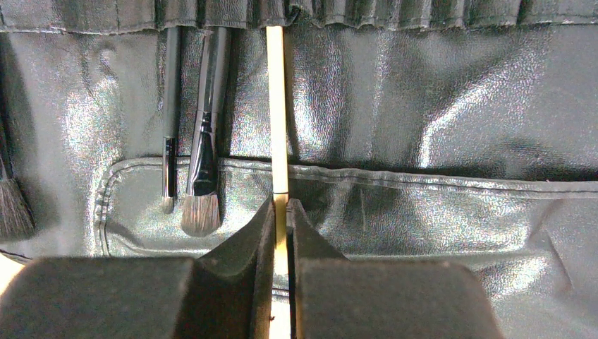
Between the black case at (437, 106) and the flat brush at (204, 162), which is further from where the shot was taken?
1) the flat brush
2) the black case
1

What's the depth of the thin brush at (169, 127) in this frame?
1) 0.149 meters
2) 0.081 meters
1

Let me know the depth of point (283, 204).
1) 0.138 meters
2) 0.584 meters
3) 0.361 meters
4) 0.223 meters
1

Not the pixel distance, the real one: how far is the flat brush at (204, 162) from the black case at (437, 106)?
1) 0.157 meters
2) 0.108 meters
2

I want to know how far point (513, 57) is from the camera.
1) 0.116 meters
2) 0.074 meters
1

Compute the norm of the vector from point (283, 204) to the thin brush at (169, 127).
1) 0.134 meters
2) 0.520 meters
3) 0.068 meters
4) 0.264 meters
3

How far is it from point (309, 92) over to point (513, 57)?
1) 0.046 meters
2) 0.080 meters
2

